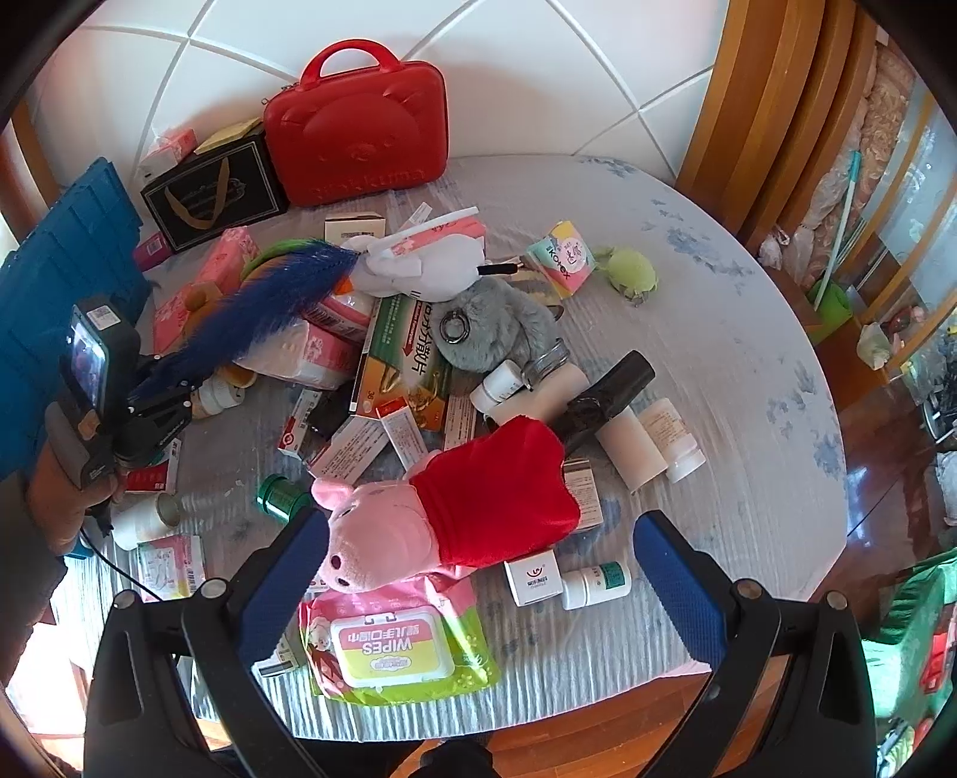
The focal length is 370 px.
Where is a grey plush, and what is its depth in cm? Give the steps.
Pixel: (509, 325)
Edges: (443, 354), (537, 302)
Apparent span = √((537 - 443)² + (354 - 302)²) = 107 px
Real span ≈ 10.0 cm
Distance = focal length × real span / apparent span = 370 × 10.0 / 107 = 34.6 cm
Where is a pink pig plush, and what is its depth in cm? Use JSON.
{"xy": [479, 503], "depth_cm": 23.2}
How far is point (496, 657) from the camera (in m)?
0.27
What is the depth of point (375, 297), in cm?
32.2
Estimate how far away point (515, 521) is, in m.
0.23
